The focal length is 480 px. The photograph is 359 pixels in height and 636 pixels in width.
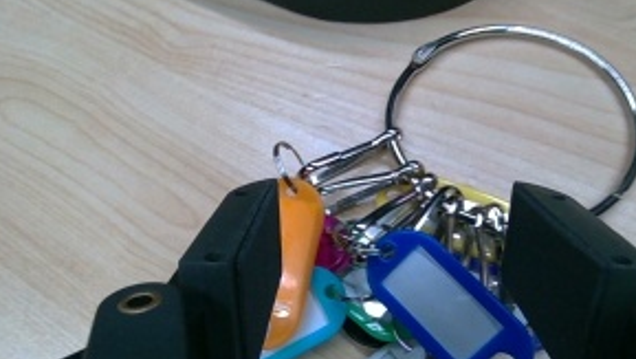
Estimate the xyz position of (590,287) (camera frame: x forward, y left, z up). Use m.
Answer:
(0.068, -0.041, -0.016)

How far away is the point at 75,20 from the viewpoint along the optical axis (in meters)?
0.213

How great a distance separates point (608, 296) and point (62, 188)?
17.0cm

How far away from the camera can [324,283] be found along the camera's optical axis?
131mm

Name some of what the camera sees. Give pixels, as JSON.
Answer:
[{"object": "thin steel ring", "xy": [634, 120]}]

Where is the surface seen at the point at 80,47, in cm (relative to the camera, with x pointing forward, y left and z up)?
(20.5, 9.7, 5.4)

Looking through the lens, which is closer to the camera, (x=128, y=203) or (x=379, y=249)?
(x=379, y=249)

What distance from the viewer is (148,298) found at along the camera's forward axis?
0.069 meters

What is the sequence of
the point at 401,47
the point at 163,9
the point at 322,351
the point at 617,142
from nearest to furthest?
the point at 322,351
the point at 617,142
the point at 401,47
the point at 163,9

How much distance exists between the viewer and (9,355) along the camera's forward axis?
148 millimetres

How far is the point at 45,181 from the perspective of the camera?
0.176m

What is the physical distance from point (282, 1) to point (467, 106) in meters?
0.087

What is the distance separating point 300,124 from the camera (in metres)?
0.175

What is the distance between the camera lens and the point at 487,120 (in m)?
0.166

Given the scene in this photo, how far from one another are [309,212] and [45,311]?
91mm

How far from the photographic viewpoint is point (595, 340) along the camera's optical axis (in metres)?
0.069

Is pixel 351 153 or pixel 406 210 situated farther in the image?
pixel 351 153
